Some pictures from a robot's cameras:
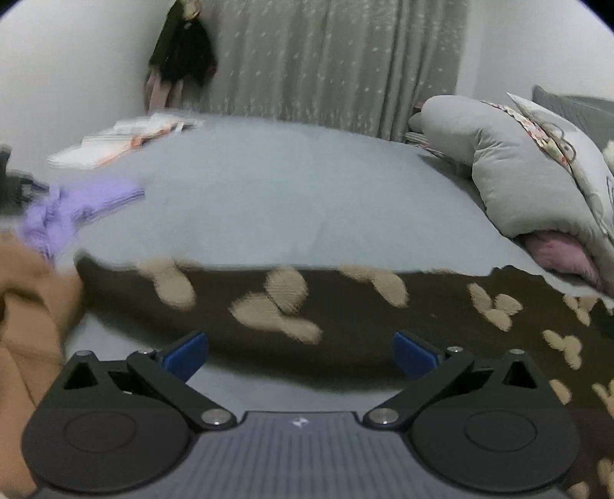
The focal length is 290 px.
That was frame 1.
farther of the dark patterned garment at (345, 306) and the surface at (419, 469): dark patterned garment at (345, 306)
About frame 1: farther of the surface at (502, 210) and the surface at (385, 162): surface at (385, 162)
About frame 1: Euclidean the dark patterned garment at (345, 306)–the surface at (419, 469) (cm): 23.1
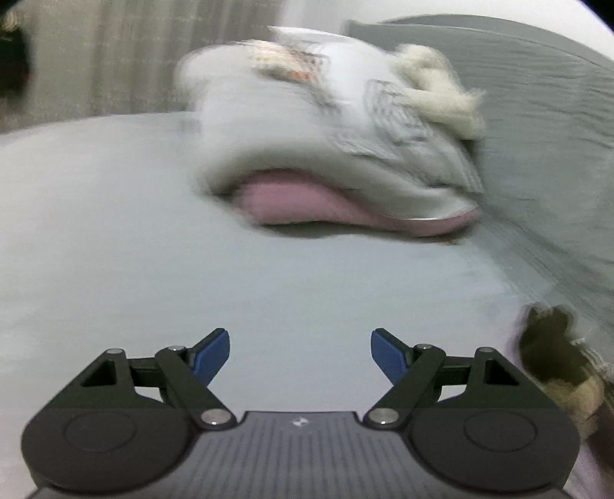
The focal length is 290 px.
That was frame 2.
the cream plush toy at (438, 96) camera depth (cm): 45.5
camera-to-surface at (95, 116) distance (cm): 151.9
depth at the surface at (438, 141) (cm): 47.1
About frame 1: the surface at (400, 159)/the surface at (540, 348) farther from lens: surface at (400, 159)
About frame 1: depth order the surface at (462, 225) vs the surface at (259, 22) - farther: surface at (259, 22)
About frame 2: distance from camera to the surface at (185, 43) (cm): 148.2
